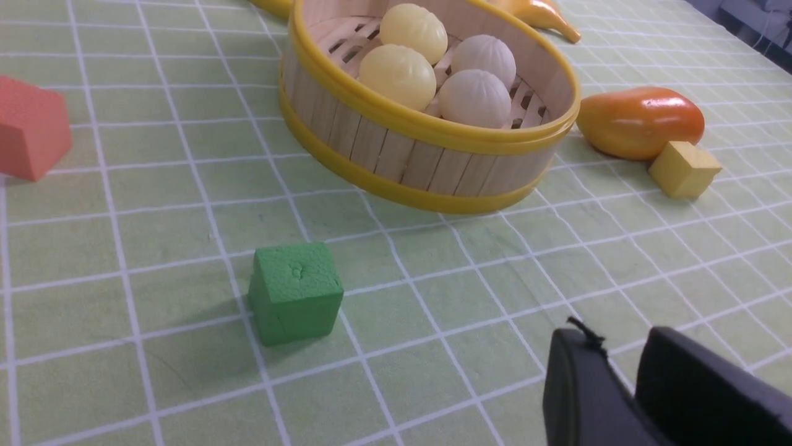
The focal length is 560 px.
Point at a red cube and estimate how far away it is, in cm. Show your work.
Location: (34, 115)
Edge pixels: (36, 86), (36, 181)
Span in pixels = 181 − 86 = 95 px
Actual span ≈ 5.0 cm
Depth = focal length × actual span / span in pixels = 560 × 5.0 / 95 = 29.5 cm
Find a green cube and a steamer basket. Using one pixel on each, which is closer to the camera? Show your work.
Green cube: pixel (295, 293), depth ≈ 25.5 cm
Steamer basket: pixel (443, 166), depth ≈ 35.3 cm
Compare the depths: 25.5 < 35.3
Closer: green cube
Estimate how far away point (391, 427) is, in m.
0.260
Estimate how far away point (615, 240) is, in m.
0.416
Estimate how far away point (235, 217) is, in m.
0.322
